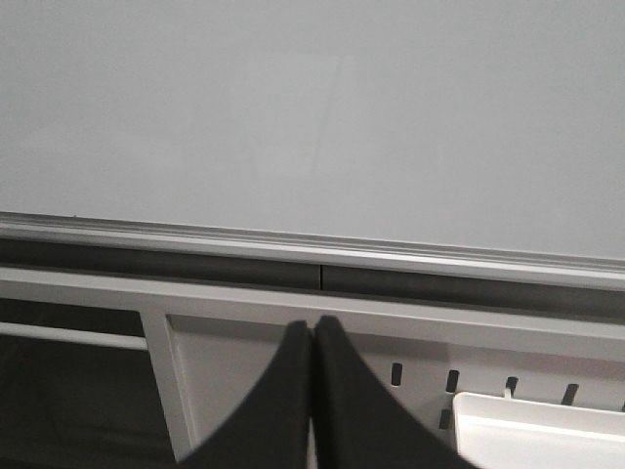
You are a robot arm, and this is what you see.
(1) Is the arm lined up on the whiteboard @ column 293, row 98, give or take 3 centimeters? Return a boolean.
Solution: false
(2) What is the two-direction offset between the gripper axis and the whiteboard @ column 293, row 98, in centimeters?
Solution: left by 1, then up by 4
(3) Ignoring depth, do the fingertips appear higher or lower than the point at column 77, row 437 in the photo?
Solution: higher
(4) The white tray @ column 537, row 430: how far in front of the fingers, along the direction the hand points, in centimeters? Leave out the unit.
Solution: 18
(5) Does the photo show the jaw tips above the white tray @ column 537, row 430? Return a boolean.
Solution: true
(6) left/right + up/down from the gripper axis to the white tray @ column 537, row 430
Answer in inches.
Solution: right by 6, then down by 8
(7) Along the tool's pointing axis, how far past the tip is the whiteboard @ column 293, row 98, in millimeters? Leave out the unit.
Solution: 176
